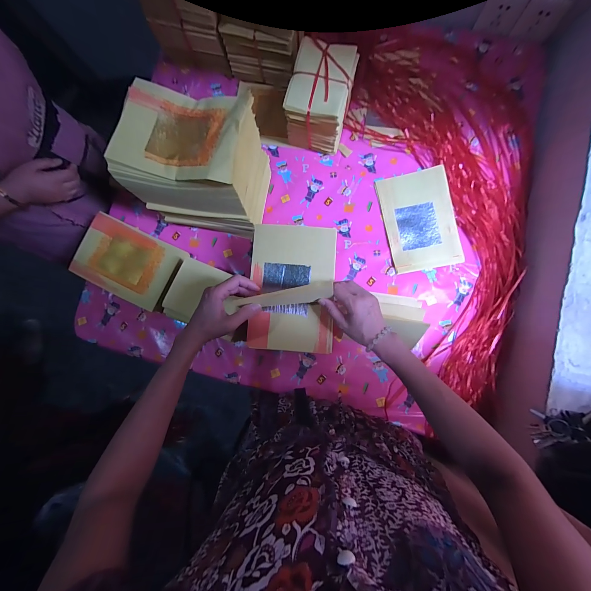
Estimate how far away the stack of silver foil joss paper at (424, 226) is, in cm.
63.2
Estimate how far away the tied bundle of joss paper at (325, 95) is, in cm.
61.0
